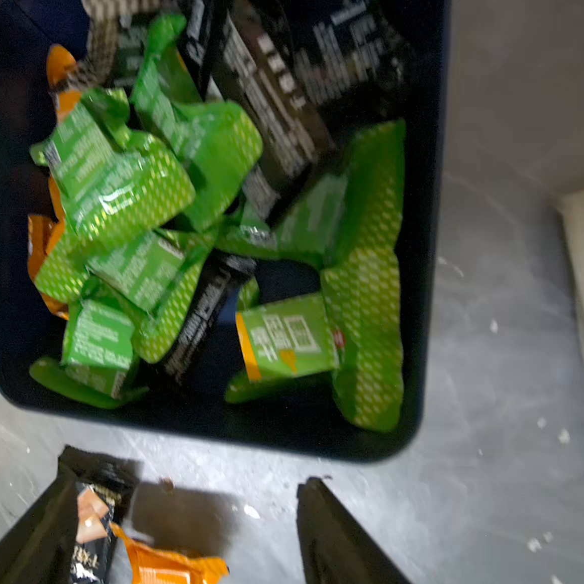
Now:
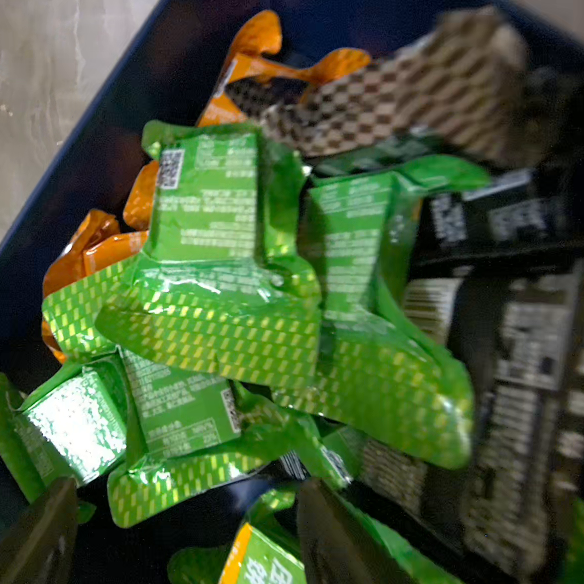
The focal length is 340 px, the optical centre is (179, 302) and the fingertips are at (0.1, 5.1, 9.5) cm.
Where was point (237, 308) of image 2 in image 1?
[130, 188]
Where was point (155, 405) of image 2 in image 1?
[128, 281]
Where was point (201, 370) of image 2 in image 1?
[137, 236]
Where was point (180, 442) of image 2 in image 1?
[155, 288]
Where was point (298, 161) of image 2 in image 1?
[103, 90]
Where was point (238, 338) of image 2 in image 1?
[141, 202]
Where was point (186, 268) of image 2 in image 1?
[91, 193]
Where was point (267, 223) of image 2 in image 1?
[111, 132]
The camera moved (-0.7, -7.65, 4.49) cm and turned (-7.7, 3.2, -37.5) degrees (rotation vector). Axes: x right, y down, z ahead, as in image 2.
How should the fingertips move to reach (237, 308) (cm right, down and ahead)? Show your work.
Match in image 1: (130, 188)
Lens distortion: small
With the camera's turn undone = (130, 188) rotated by (7.7, -3.2, 37.5) degrees = (208, 124)
Disparity in y = 124 - 308 = -184 px
Pixels from centre = 124 - 302 = -178 px
Depth = (focal length × move down - pixels from centre × move ahead) / disparity = (340 × (-7.65) - (-178) × 4.49) / (-184) = (-2601 - (-799.22)) / (-184) = -1801.78 / (-184) = 9.8 cm
Right of the camera = (x - centre x) × depth / focal length = (237 - 179) × 9.8 / 340 = 1.7 cm
Down from the camera = (y - centre y) × depth / focal length = (308 - 302) × 9.8 / 340 = 0.2 cm
Offset = (right, down, depth) - fingertips = (1.7, 0.2, 9.8) - (0.1, 5.1, 9.5) = (1.6, -4.9, 0.3) cm
Would closing now pinch that exact spot? no
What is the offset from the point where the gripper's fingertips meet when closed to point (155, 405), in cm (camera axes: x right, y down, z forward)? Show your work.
Match in image 1: (128, 281)
Lens distortion: small
With the camera's turn undone = (128, 281) rotated by (7.7, -3.2, 37.5) degrees = (147, 203)
Disparity in y = 203 - 405 = -202 px
Pixels from centre = 203 - 302 = -99 px
Depth = (focal length × move down - pixels from centre × move ahead) / disparity = (340 × (-7.65) - (-99) × 4.49) / (-202) = (-2601 - (-444.51)) / (-202) = -2156.49 / (-202) = 10.7 cm
Right of the camera ≈ -0.8 cm
Down from the camera ≈ 3.0 cm
Offset = (right, down, depth) - fingertips = (-0.8, 3.0, 10.7) - (0.1, 5.1, 9.5) = (-0.9, -2.1, 1.2) cm
Would closing now pinch that exact spot? no
